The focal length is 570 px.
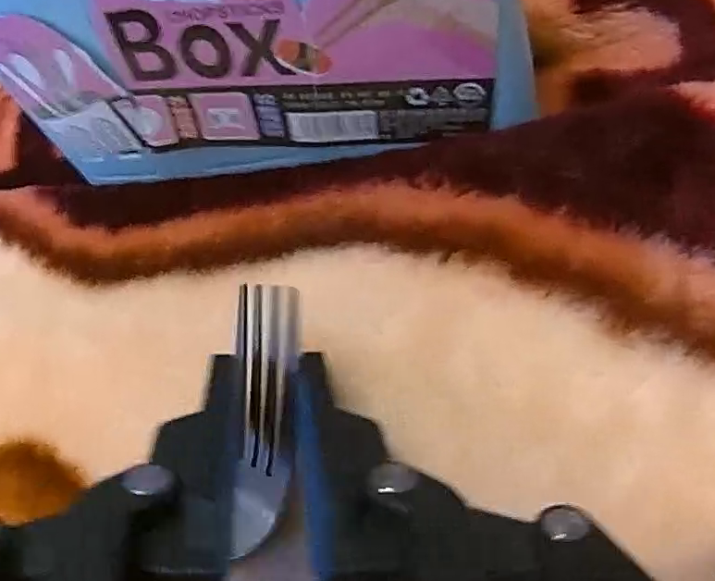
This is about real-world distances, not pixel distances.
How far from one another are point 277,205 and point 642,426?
0.387 feet

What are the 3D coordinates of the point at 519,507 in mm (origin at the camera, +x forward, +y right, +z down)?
(103, 33, 42)

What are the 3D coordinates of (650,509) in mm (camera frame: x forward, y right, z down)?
(93, 57, 43)

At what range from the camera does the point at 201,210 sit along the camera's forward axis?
0.178m

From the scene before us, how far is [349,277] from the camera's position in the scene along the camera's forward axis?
0.145 metres

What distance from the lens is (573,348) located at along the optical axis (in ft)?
0.380

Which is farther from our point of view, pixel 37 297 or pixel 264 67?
pixel 37 297

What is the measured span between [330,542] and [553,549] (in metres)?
0.032

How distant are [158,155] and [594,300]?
0.491ft

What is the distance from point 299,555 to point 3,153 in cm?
29.3

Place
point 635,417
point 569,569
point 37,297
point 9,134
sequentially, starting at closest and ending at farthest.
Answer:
1. point 569,569
2. point 635,417
3. point 37,297
4. point 9,134

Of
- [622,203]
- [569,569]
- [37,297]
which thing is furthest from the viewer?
[37,297]

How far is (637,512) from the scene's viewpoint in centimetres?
9.4

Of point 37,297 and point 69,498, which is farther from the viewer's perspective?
point 37,297

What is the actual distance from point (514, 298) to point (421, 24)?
0.071 meters

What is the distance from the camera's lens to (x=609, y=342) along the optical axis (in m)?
0.113

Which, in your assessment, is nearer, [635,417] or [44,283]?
[635,417]

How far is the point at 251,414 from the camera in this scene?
0.391ft

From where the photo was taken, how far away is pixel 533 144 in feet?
0.486

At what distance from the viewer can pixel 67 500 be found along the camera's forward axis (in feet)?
0.440

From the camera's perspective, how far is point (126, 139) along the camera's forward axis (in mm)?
184

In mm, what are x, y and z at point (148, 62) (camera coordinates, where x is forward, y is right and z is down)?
(149, -60, -67)

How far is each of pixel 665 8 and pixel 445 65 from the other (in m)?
0.100
